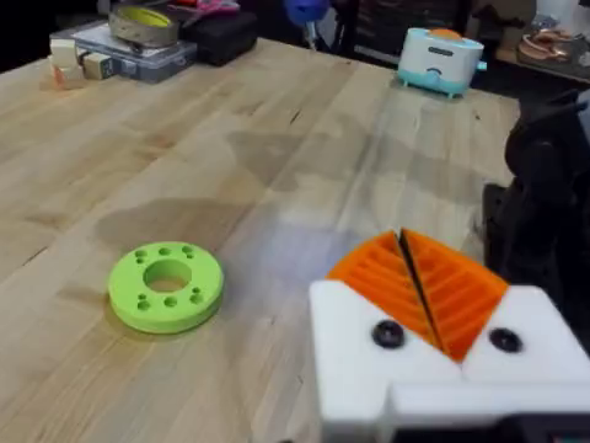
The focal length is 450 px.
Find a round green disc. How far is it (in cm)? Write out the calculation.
Position in the image: (162, 309)
Edges: (108, 287), (221, 287)
Apparent size = 221 − 108 = 113 px
Physical size ≈ 8.5 cm
Distance = focal length × physical size / apparent size = 450 × 8.5 / 113 = 33.8 cm
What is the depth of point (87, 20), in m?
2.268
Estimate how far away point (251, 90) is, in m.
0.725
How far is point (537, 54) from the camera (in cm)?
133.2
